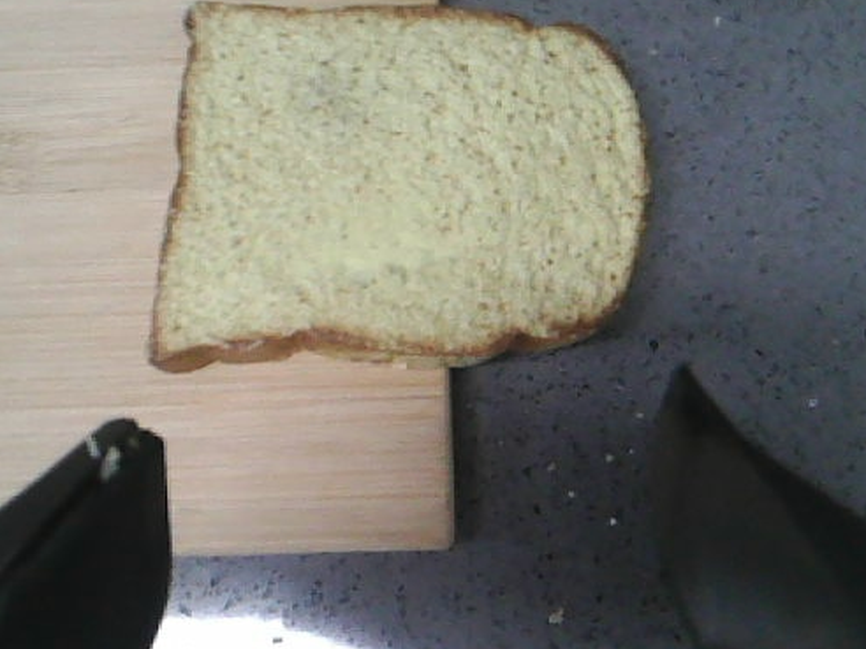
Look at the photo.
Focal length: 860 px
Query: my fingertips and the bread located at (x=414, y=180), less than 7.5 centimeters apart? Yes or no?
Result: no
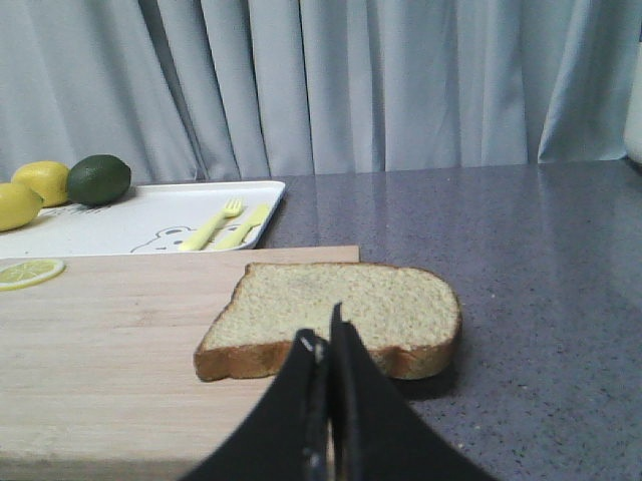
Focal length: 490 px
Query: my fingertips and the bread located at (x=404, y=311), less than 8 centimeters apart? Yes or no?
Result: no
